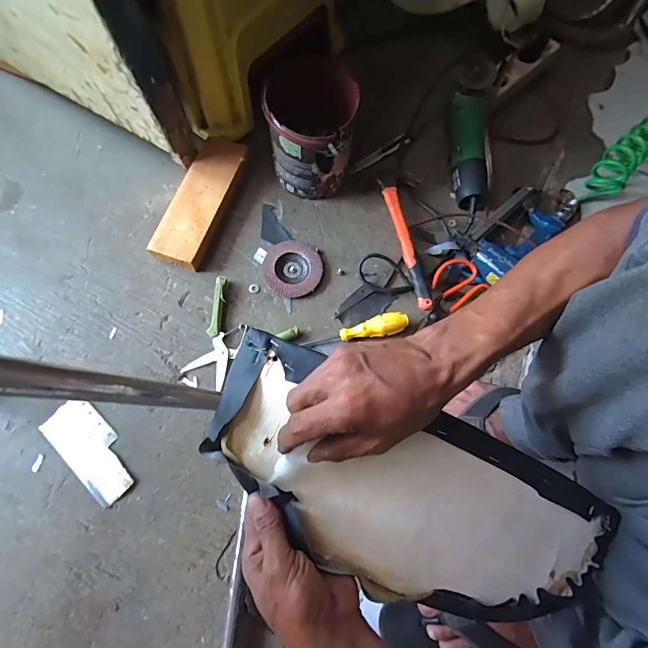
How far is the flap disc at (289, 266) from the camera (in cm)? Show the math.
Edges: (262, 269), (323, 269)
Physical span ≈ 10.2 cm
Apparent span = 323 − 262 = 61 px
Focal length ≈ 370 px
Distance = focal length × physical span / apparent span = 370 × 10.2 / 61 = 61.9 cm
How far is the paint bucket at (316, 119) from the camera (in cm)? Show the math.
Edges: (310, 56), (310, 199)
Physical span ≈ 23.2 cm
Apparent span = 199 − 56 = 143 px
Distance = focal length × physical span / apparent span = 370 × 23.2 / 143 = 60.0 cm
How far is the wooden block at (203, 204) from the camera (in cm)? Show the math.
Edges: (229, 139), (170, 263)
Physical span ≈ 23.1 cm
Apparent span = √((229 − 170)² + (263 − 139)²) = 137 px
Distance = focal length × physical span / apparent span = 370 × 23.1 / 137 = 62.4 cm
